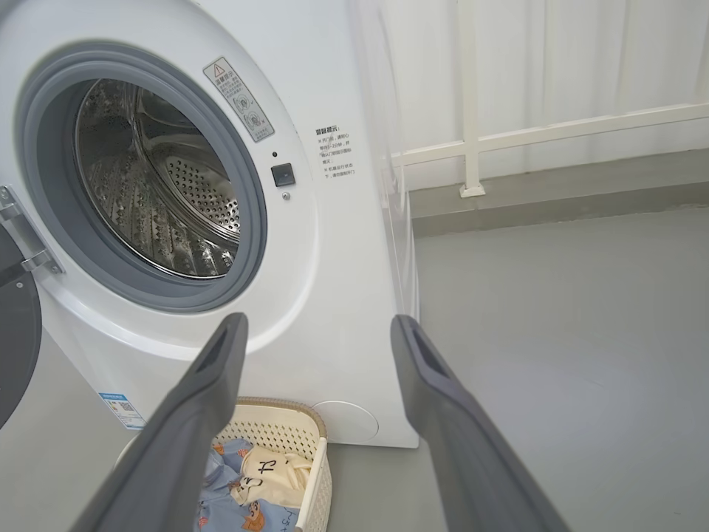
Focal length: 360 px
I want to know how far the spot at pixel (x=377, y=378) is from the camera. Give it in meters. about 0.482 meters
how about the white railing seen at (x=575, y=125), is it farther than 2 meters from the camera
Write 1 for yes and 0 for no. 0
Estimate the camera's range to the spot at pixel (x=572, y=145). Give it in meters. about 1.251 meters
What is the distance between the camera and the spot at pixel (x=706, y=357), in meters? about 0.640 meters
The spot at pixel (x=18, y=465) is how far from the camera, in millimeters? about 652 millimeters
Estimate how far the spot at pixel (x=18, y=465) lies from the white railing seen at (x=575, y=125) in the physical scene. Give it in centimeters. about 164.4 centimeters
